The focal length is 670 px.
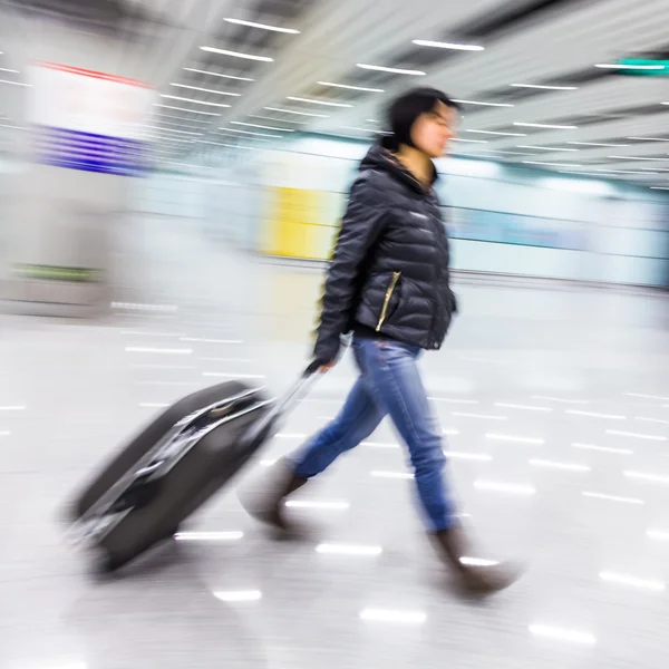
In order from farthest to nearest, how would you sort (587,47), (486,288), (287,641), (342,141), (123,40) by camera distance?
(342,141) > (486,288) > (587,47) > (123,40) > (287,641)

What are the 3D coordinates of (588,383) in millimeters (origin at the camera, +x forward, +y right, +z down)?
(6320, 2379, 455)

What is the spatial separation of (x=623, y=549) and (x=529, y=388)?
3.04m

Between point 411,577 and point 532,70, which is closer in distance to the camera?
point 411,577

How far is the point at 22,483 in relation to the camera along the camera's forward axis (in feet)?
10.1

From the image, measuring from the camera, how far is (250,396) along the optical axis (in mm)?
2484

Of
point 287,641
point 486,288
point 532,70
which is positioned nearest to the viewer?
point 287,641

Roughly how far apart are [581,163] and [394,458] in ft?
73.2

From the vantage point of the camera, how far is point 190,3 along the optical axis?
9.61 metres

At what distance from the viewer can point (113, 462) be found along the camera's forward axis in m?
2.37

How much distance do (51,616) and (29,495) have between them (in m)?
1.00

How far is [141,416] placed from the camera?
4250mm

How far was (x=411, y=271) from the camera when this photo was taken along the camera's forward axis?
222 centimetres

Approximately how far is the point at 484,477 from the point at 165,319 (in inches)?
195

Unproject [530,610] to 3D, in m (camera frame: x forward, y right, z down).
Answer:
(2.35, 0.68, 0.96)

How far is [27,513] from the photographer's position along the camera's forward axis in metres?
2.78

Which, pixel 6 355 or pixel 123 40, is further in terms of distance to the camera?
pixel 123 40

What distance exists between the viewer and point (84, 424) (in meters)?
3.99

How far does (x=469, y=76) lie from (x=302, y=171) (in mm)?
9253

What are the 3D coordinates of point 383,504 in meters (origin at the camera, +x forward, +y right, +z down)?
(3.19, 0.23, 0.81)

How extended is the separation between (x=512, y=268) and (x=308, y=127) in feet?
29.0

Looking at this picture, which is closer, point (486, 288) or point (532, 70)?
point (532, 70)

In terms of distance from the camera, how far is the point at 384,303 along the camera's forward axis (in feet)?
7.29
